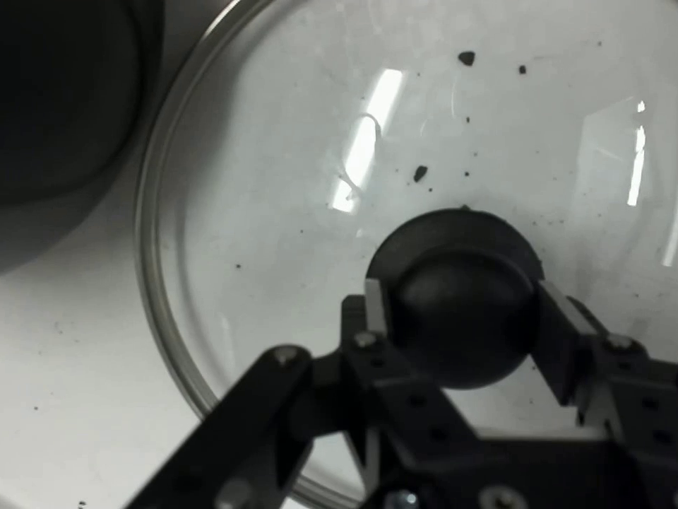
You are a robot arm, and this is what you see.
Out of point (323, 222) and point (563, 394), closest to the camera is point (563, 394).
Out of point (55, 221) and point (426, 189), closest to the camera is point (55, 221).
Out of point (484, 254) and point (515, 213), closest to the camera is point (484, 254).
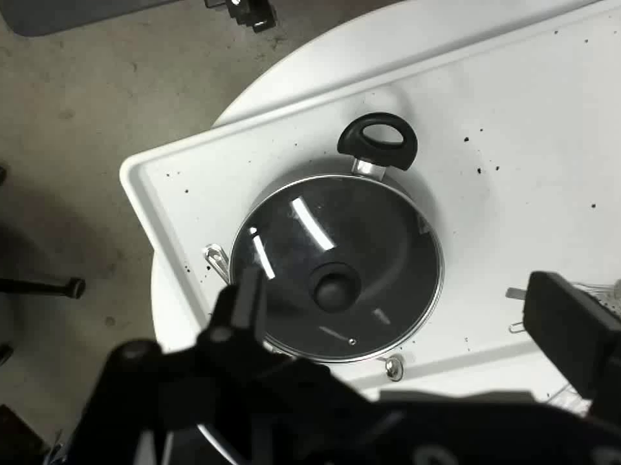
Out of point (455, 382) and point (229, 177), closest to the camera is point (229, 177).
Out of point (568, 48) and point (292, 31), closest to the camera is point (568, 48).
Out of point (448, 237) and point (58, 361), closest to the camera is point (448, 237).
